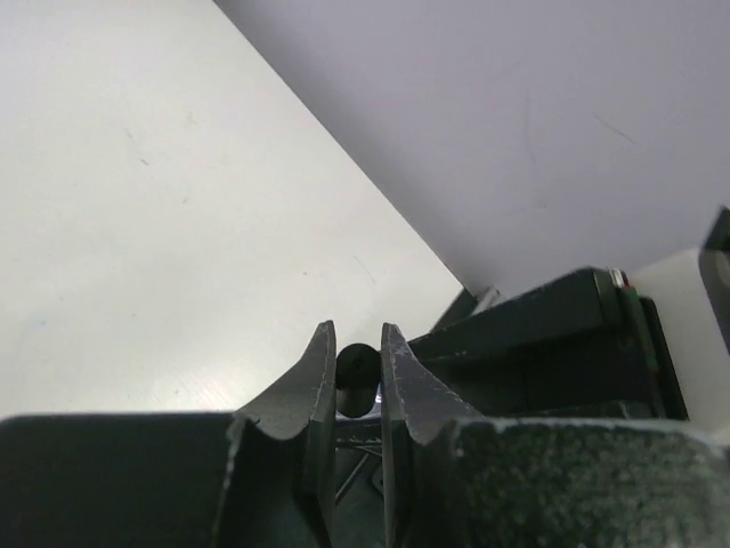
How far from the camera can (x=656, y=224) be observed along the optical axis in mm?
576

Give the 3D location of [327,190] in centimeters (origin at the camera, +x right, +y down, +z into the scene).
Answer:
(-5.9, -13.7, 67.7)

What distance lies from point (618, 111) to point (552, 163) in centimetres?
10.0

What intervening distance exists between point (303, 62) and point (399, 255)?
1.186ft

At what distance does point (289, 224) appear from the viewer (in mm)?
614

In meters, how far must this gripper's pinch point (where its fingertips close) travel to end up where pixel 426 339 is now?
0.045

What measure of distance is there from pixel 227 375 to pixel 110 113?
353 millimetres

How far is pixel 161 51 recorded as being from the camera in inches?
24.51

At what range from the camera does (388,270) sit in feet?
2.210

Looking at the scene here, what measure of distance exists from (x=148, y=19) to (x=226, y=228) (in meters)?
0.344

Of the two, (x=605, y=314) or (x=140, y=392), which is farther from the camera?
(x=140, y=392)

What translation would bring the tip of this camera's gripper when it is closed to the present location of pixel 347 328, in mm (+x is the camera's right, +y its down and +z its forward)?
(-25, 45, 446)

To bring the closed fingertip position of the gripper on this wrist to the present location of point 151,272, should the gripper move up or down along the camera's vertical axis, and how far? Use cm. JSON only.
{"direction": "up", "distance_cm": 2.7}

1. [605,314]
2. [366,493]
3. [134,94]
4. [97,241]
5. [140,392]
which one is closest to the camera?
[605,314]

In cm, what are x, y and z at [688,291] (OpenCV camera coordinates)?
(10.3, 0.3, 14.2)

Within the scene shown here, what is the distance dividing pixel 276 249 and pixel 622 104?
18.09 inches

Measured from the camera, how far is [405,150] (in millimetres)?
724

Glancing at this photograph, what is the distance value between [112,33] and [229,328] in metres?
0.434

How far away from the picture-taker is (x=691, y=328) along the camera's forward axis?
0.139 metres

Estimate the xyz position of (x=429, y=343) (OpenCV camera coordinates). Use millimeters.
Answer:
(25, 25, 183)

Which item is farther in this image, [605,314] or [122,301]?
[122,301]

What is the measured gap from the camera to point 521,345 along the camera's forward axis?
0.160 m

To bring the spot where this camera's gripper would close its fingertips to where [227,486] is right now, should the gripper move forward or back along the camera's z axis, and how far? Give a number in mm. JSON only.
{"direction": "back", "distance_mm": 110}

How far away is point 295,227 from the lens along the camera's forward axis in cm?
61.8

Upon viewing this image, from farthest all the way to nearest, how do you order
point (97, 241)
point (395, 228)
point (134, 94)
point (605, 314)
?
point (395, 228) > point (134, 94) > point (97, 241) > point (605, 314)

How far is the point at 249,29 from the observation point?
75.7 centimetres

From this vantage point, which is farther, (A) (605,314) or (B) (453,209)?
(B) (453,209)
